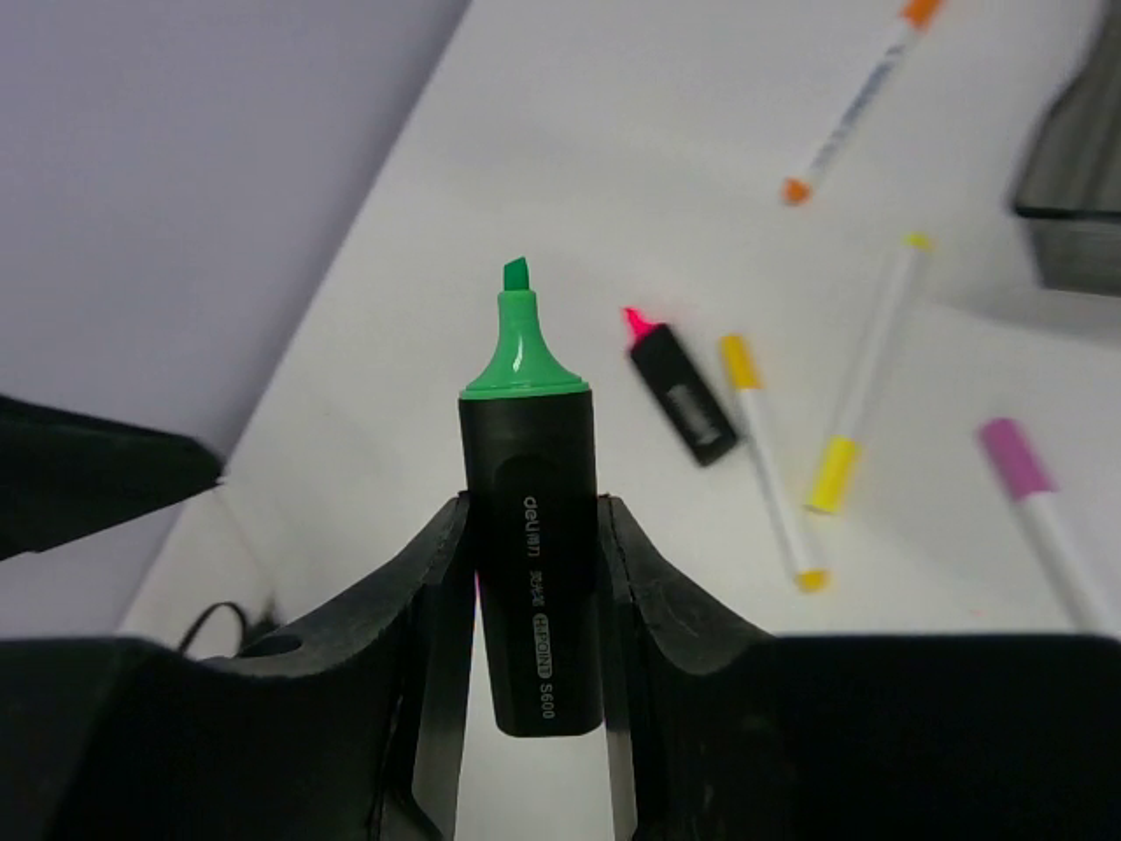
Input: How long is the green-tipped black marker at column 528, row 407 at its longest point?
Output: 98 mm.
